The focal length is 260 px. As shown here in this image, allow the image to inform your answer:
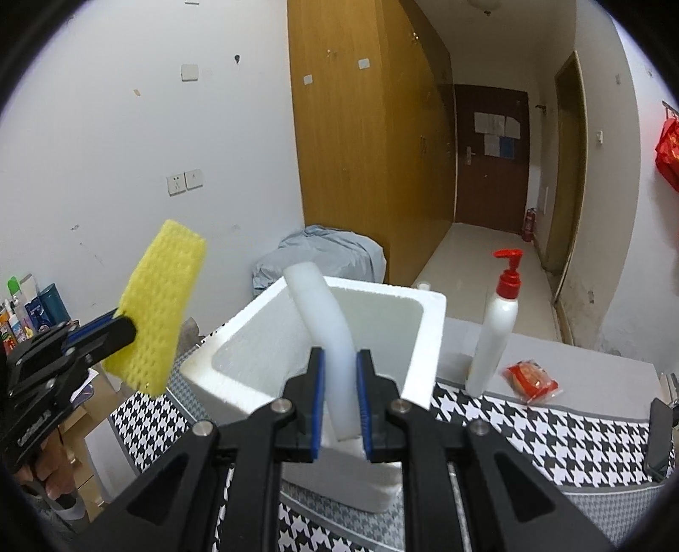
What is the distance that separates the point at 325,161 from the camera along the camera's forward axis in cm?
135.2

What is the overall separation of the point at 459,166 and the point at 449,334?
135.00 inches

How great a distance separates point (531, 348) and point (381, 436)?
1.387 ft

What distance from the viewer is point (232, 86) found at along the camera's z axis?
896 mm

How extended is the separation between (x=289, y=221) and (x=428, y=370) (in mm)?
1481

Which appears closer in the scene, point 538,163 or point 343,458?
point 343,458

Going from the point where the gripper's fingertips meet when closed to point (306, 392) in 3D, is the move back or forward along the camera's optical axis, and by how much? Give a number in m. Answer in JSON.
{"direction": "back", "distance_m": 0.044}

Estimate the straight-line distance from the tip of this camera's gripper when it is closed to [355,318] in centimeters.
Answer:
14.2

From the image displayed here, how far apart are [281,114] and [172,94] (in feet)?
2.210

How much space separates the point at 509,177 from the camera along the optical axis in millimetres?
2677

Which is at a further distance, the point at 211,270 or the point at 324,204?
the point at 324,204

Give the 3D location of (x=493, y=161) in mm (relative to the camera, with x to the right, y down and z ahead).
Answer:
(2024, -1674, 2700)

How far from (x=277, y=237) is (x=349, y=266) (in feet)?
1.679

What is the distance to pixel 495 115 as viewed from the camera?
92.54 inches

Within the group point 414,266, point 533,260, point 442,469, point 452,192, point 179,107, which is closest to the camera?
point 442,469

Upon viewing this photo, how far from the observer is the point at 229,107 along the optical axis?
935 mm

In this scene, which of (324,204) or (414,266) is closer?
(324,204)

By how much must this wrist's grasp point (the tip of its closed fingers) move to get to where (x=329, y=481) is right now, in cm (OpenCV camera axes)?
(-0.9, 10.7, 2.6)

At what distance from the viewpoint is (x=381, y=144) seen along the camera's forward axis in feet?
3.741

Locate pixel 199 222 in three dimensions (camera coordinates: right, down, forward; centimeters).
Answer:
(-62.9, -29.8, 101.6)

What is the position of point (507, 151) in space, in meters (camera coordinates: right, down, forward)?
(2.185, -1.785, 2.518)

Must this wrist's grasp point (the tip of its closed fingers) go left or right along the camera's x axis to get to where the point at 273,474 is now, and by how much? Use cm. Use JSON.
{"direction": "left", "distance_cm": 1.8}

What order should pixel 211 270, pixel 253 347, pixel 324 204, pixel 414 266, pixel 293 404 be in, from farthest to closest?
pixel 414 266 → pixel 324 204 → pixel 211 270 → pixel 253 347 → pixel 293 404

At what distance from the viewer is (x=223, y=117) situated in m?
0.936

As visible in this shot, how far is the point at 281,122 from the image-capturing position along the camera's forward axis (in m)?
1.231

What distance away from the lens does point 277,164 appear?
1313 mm

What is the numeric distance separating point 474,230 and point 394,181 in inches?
92.63
